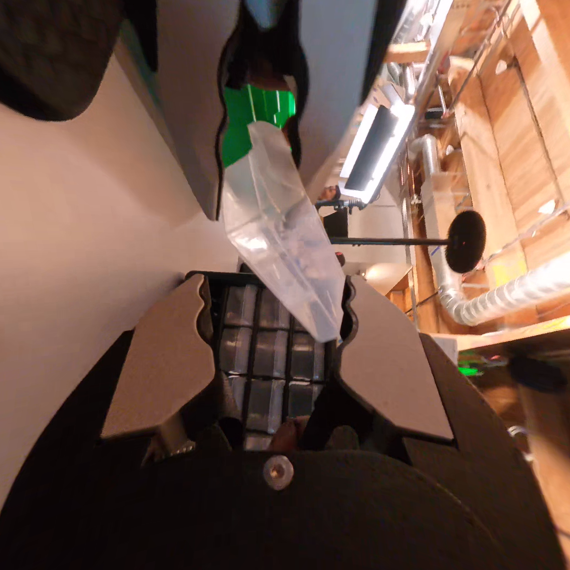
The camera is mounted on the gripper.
Prompt: how about pixel (x=108, y=400), is it farther than 10 centimeters from the camera
Answer yes or no.
Response: no

Prompt: how about the small black cabinet at (x=269, y=352), is it farther than 10 centimeters from the camera
Answer yes or no.
Response: yes

Prompt: how about pixel (x=478, y=4), is it farther than 200 centimeters from the camera
Answer yes or no.
Response: yes

Prompt: how about pixel (x=10, y=312), is it farther than 29 centimeters from the camera
Answer yes or no.
Response: no

Prompt: how about pixel (x=38, y=136), is it farther than 10 centimeters from the camera
Answer yes or no.
Response: yes

Prompt: how about pixel (x=256, y=371), is it farther than 76 centimeters from the camera
Answer yes or no.
Response: no

